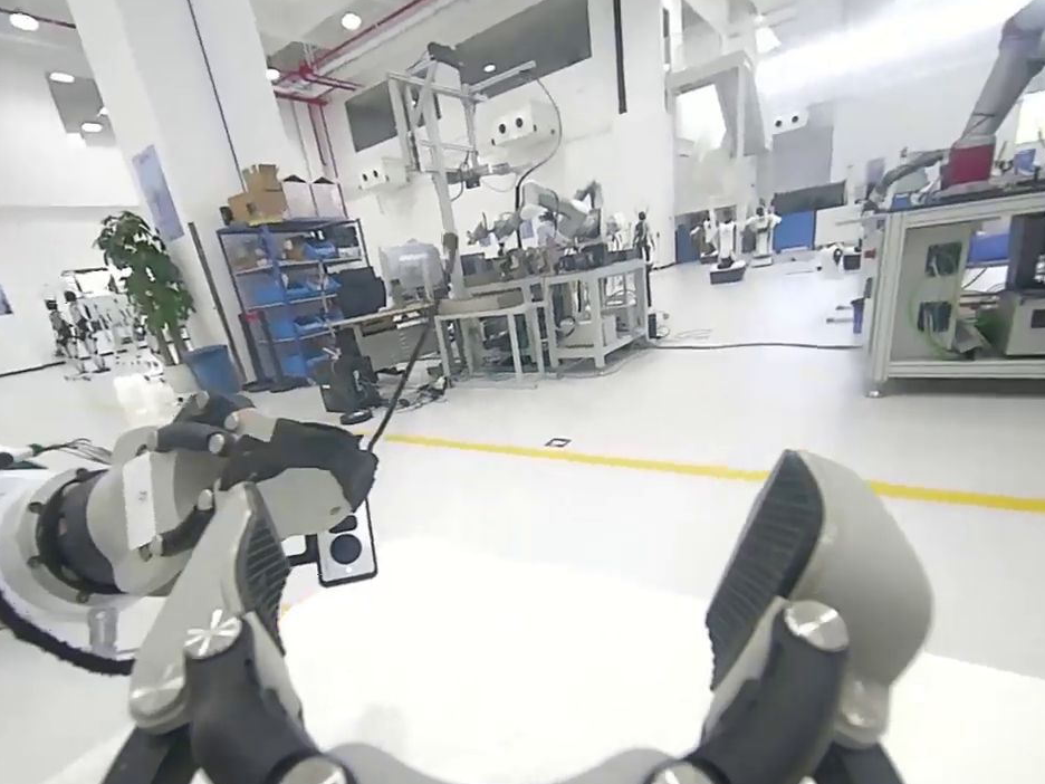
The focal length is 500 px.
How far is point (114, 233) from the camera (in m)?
4.715
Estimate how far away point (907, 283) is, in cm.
249.8
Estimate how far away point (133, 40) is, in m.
3.952
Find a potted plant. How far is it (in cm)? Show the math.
Position in the image: (130, 244)
Edges: (130, 298), (179, 270)
Size in the image = √((179 − 130)² + (298 − 270)²) = 56 px
Real size ≈ 53.8 cm
Distance = focal length × real size / size in the image = 500 × 53.8 / 56 = 480.4 cm
